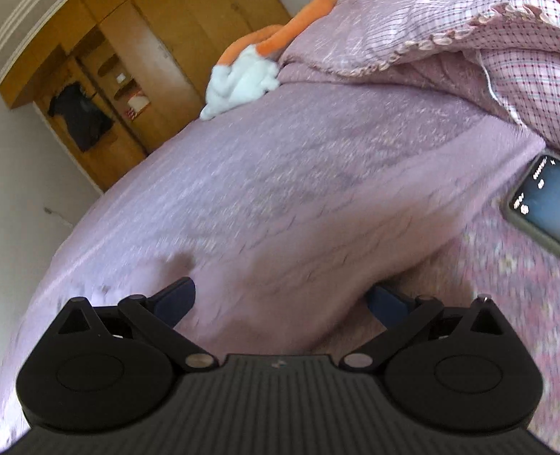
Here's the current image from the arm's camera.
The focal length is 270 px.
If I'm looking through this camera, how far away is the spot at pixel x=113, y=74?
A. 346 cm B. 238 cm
B
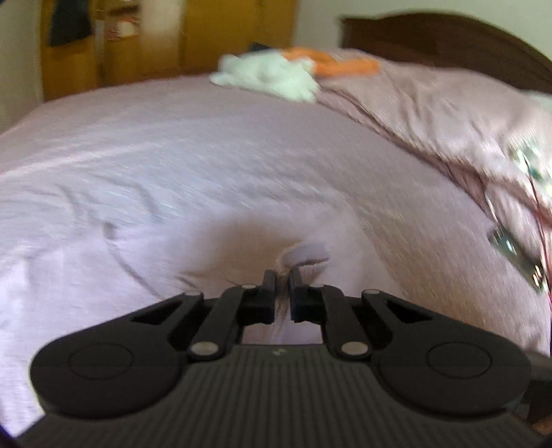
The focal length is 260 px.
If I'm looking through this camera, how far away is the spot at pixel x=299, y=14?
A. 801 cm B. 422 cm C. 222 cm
C
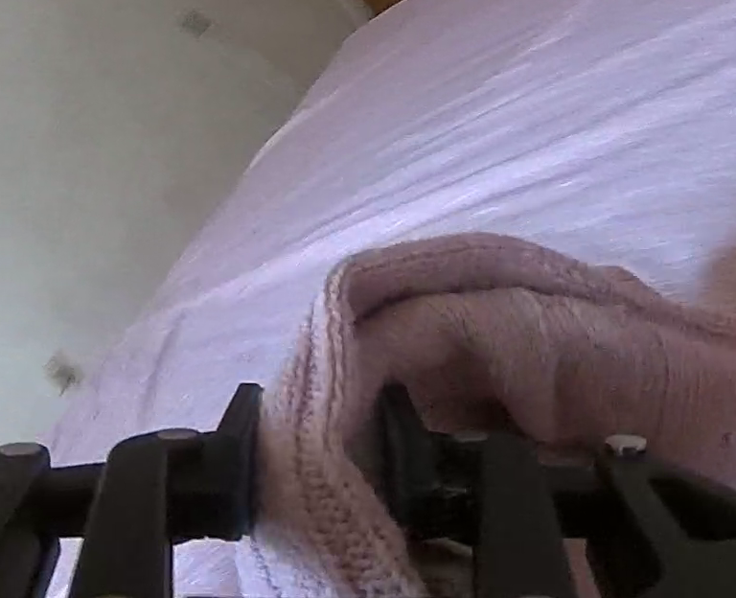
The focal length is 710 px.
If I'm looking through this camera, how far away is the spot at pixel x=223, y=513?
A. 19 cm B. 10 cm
B
